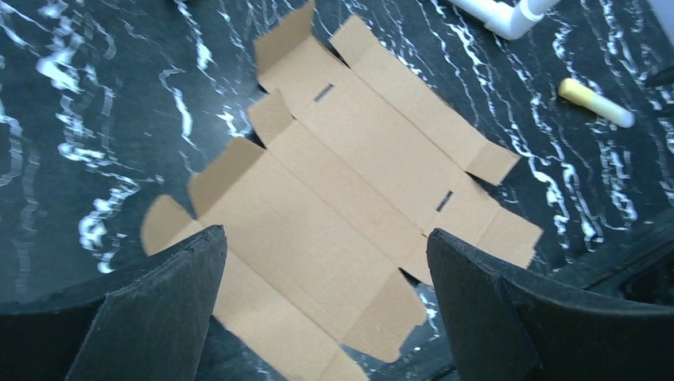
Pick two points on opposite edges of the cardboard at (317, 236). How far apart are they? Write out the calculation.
Physical size ~ 33.0 cm
Edges: (233, 332), (439, 98)
Size in pixels = sqrt((439 - 233)**2 + (332 - 98)**2) = 312 px
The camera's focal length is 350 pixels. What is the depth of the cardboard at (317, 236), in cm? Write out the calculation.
Depth = focal length * physical size / size in pixels = 350 * 33.0 / 312 = 37.0 cm
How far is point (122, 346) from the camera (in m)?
0.07
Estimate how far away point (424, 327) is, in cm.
33.8
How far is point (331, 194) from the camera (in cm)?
34.3
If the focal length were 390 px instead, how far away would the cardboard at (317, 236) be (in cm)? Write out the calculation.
Depth = focal length * physical size / size in pixels = 390 * 33.0 / 312 = 41.2 cm
